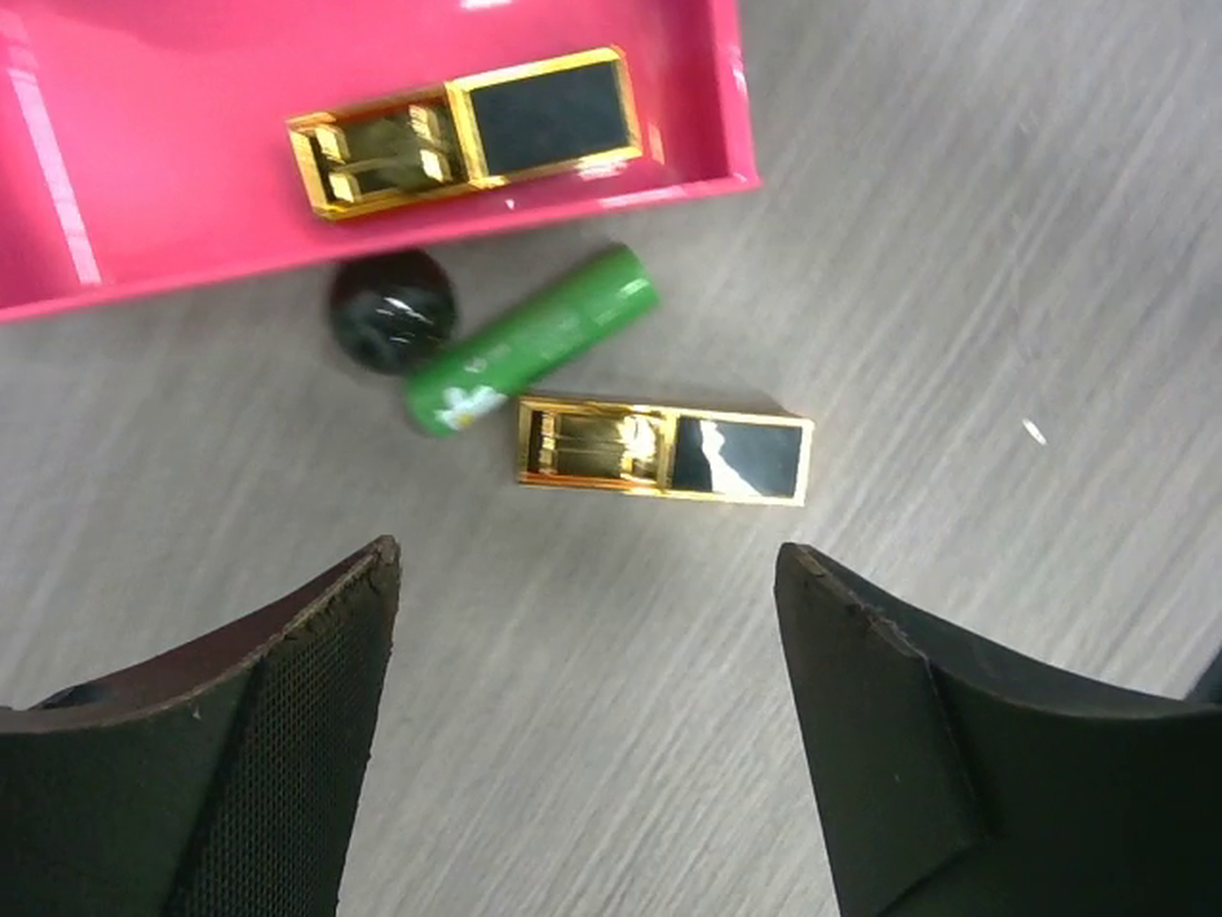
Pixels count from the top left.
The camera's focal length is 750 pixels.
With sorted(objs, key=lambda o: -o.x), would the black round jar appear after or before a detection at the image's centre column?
After
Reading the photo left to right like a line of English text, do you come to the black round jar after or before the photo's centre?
Before
